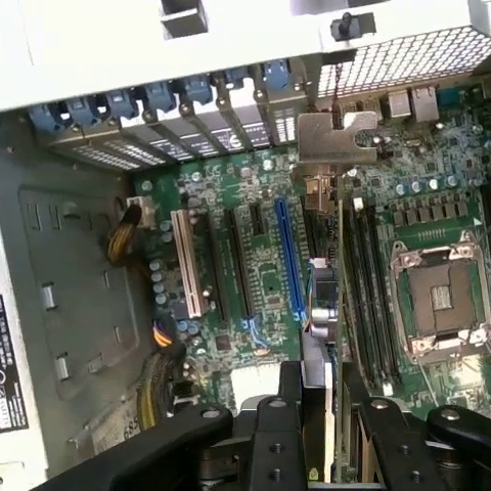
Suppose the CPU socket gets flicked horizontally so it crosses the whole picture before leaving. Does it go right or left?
left
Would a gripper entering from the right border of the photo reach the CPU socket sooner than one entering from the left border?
yes
